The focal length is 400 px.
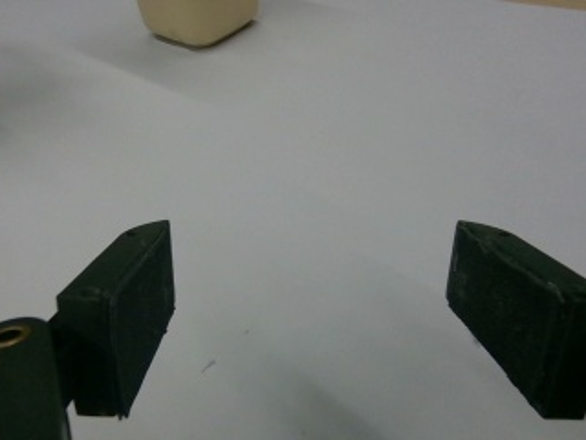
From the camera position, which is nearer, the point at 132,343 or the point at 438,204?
the point at 132,343

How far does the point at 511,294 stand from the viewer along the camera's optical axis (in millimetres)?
77

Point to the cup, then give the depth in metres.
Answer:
(200, 19), 0.302 metres

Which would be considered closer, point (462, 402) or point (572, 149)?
point (462, 402)

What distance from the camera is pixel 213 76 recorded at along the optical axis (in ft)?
0.96

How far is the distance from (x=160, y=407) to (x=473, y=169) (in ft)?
0.60

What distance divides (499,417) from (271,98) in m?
0.22

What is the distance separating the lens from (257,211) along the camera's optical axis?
0.655 ft

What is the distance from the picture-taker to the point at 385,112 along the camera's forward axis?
250mm

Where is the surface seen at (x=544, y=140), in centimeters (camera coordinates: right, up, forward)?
(13.9, 4.4, 22.5)

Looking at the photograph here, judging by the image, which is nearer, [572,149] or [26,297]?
[26,297]

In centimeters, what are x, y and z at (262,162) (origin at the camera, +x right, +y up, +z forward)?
(-1.7, 3.3, 22.5)

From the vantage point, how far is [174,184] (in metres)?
0.22

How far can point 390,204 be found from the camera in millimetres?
198

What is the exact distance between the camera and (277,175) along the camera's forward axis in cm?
21.7

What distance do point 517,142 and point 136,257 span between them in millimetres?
220

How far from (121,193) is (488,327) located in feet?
0.62

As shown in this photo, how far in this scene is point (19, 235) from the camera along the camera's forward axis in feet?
0.65
